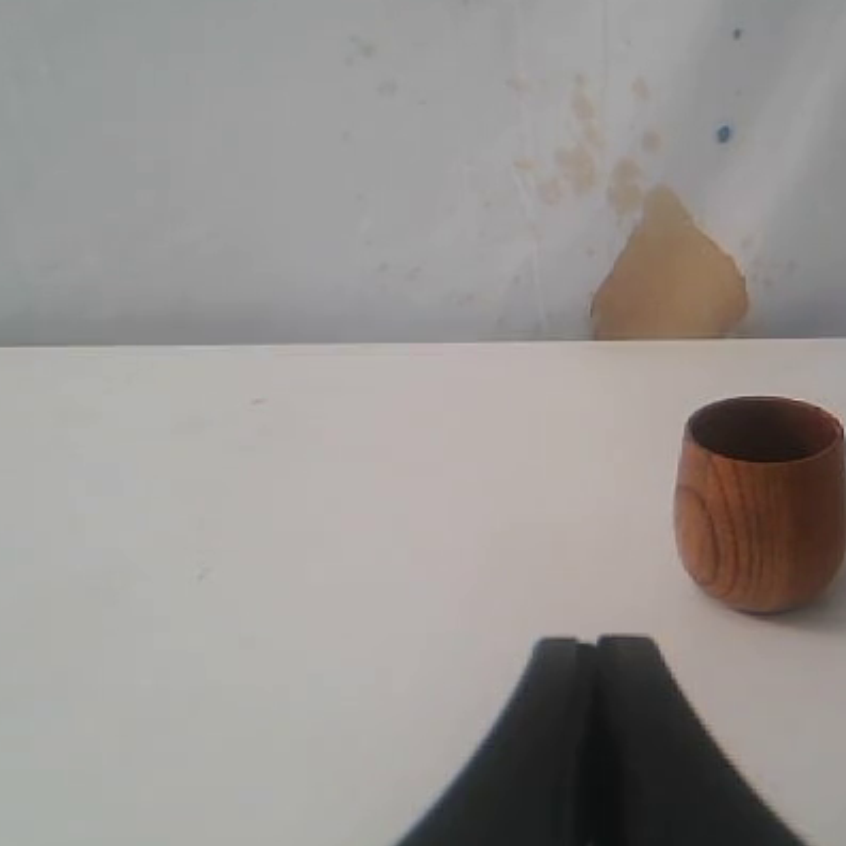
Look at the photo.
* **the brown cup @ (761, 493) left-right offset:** right 0.070 metres
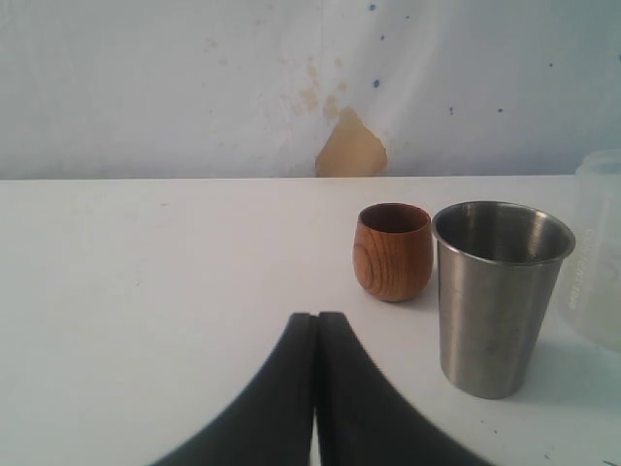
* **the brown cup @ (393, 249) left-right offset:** right 0.070 metres
